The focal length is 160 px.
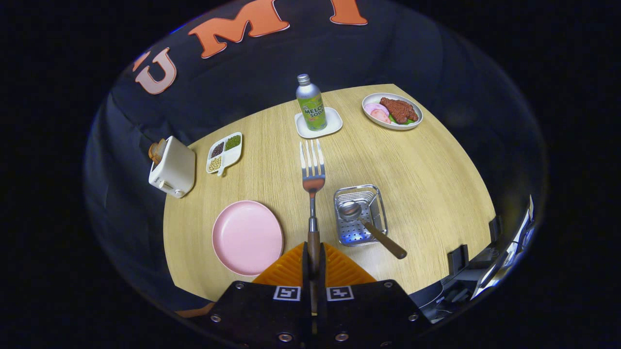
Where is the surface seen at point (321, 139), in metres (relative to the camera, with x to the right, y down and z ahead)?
(0.018, -0.129, 0.415)

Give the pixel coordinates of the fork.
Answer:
(312,176)

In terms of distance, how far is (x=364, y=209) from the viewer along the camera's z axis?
0.944ft

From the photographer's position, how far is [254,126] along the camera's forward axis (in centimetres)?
52.6

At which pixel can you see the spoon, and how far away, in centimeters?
(361,221), 26.2 centimeters

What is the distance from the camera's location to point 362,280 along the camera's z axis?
0.076 m

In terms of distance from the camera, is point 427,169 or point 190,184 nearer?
point 427,169

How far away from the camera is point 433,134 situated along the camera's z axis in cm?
34.9

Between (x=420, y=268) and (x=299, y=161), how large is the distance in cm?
40.5

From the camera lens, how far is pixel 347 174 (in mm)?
352

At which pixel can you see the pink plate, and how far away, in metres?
(248, 238), 0.323 metres

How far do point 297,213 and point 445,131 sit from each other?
20.26 inches

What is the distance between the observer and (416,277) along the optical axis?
21.0 cm

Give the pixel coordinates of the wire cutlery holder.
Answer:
(376,201)

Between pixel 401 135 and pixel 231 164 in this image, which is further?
pixel 231 164

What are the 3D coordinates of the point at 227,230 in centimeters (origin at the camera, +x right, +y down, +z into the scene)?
(-21.9, 14.2, 33.8)

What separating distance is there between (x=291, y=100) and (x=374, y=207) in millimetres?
612

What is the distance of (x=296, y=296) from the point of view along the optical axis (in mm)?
57

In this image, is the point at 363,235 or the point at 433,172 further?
the point at 433,172

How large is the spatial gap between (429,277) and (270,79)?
0.850 meters

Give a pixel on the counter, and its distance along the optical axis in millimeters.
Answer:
(427, 175), 306 millimeters

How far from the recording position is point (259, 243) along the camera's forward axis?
31.3cm
